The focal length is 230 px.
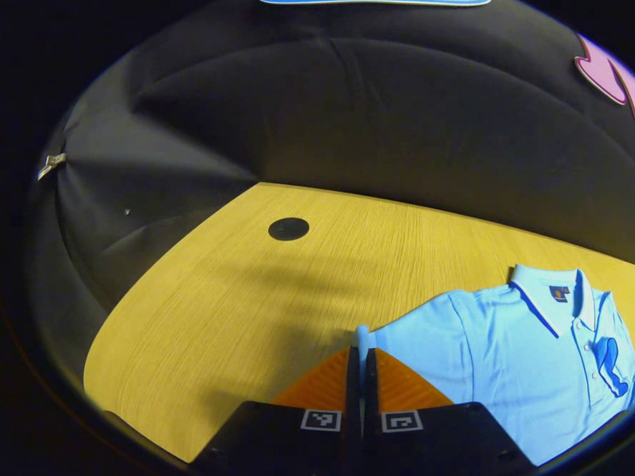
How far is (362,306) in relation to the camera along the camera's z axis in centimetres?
19.8

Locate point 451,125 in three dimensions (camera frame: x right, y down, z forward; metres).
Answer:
(0.145, -0.153, 0.202)

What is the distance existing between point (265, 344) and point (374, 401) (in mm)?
120

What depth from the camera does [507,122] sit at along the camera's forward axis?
0.527 ft

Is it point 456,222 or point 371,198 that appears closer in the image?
point 456,222

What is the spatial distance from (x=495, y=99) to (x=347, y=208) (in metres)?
0.256

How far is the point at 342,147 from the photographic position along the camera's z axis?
28.4cm

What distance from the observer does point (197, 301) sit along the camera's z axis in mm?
203

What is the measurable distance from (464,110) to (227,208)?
35.1 cm

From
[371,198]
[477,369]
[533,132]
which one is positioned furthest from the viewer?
[371,198]

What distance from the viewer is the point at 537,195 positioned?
0.684 feet

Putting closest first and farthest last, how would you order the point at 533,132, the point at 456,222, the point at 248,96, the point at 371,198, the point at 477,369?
the point at 477,369 → the point at 533,132 → the point at 248,96 → the point at 456,222 → the point at 371,198

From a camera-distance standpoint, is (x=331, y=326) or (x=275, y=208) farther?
(x=275, y=208)

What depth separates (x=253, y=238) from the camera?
27.4 centimetres

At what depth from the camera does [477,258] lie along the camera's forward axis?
0.768 ft

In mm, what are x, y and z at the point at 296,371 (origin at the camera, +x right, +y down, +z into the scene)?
(-22, 116, 150)

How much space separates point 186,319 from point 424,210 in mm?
343

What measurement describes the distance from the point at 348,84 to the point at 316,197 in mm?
192

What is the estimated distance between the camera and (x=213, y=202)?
0.398 meters

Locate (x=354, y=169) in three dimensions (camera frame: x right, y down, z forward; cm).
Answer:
(5.0, -11.2, 31.1)

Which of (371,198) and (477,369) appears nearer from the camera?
(477,369)

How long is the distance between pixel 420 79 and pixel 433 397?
0.978ft

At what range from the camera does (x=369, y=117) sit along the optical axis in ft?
0.768
